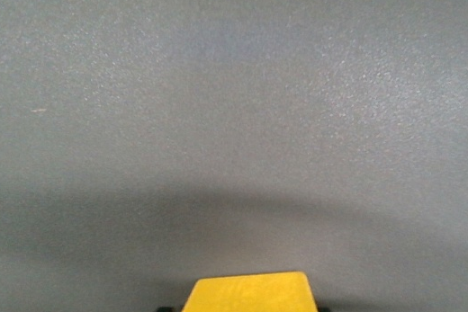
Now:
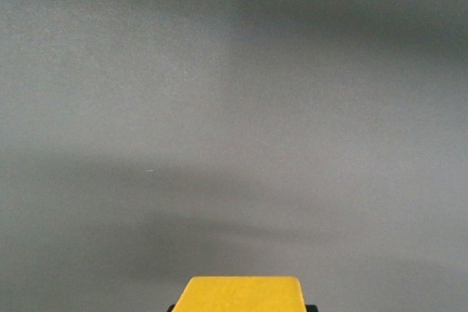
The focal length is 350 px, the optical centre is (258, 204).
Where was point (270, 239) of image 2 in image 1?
[291, 257]
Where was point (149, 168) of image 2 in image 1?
[39, 102]
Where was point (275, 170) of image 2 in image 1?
[305, 107]
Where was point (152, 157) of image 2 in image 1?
[45, 78]
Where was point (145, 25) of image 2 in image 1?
out of view
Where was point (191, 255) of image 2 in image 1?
[126, 291]
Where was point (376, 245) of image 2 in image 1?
out of view
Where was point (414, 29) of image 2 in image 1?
out of view
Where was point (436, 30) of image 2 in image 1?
out of view
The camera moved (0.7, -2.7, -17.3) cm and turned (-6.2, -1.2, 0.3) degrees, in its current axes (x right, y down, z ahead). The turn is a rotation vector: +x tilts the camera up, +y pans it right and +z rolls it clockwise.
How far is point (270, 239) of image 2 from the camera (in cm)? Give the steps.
In image 1: (291, 257)
Lens distortion: small
With the camera's turn undone = (291, 257) rotated by (6.2, 1.2, -0.3) degrees = (298, 219)
Disparity in x = 298 − 270 = 28 px
Pixels from centre = 298 − 258 = 40 px
Depth = (focal length × move right − pixels from centre × move ahead) ÷ disparity = (350 × 0.7 − 40 × (-17.3)) ÷ 28 = (245 − (-692)) ÷ 28 = 937 ÷ 28 = 33.5 cm
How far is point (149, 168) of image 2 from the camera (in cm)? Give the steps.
In image 1: (39, 102)
Lens distortion: small
With the camera's turn undone = (39, 102) rotated by (6.2, 1.2, -0.3) degrees = (40, 62)
Disparity in x = 40 − 149 = -109 px
Pixels from centre = 40 − 258 = -218 px
Depth = (focal length × move right − pixels from centre × move ahead) ÷ disparity = (350 × 0.7 − (-218) × (-17.3)) ÷ (-109) = (245 − 3771.4) ÷ (-109) = -3526.4 ÷ (-109) = 32.4 cm
